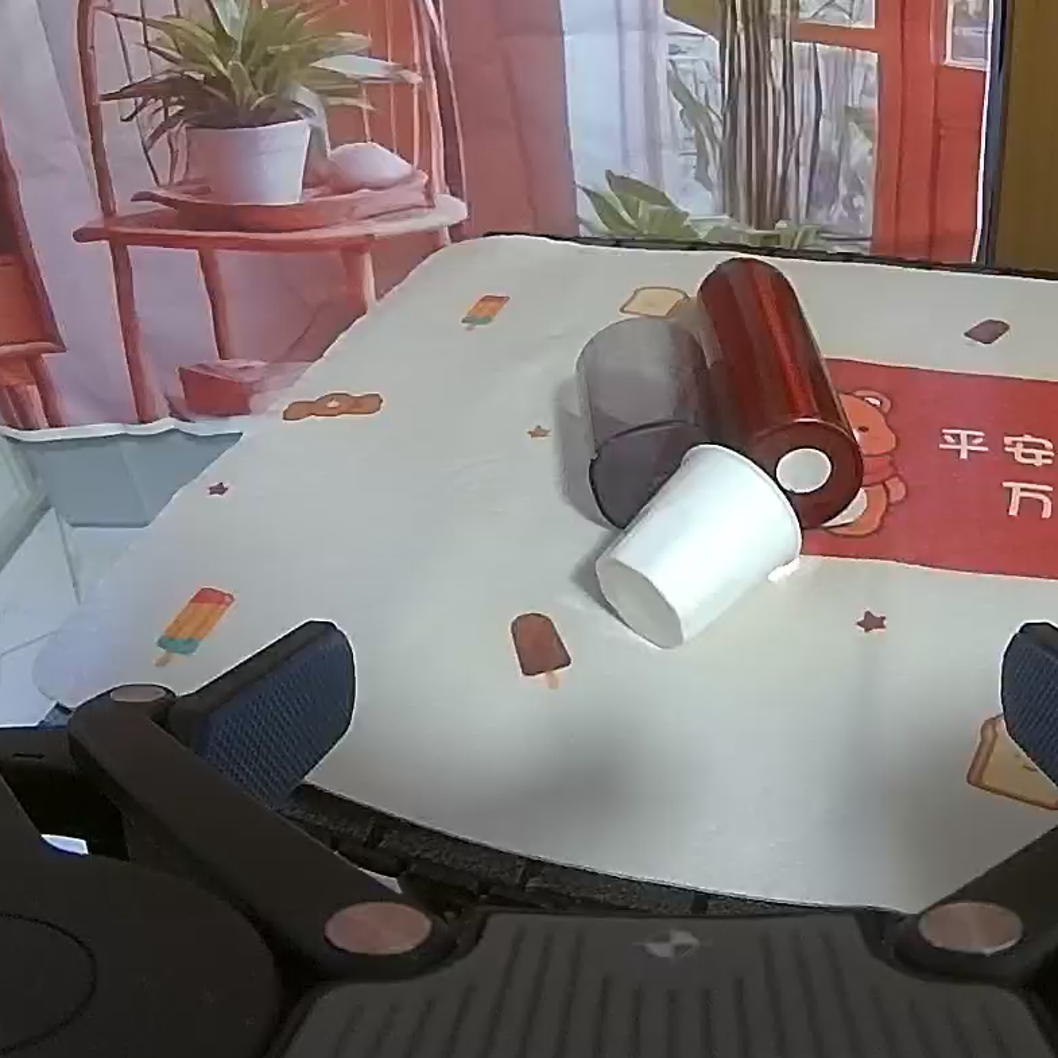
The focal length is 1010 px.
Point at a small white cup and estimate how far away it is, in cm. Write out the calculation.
Pixel: (717, 529)
Edges: (625, 622), (770, 477)
Apparent size = √((770 - 625)² + (622 - 477)²) = 205 px
Physical size ≈ 8.4 cm
Depth = focal length × physical size / apparent size = 1010 × 8.4 / 205 = 41.4 cm
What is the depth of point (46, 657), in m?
0.391
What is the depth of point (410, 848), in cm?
32.4
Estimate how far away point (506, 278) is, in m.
0.714
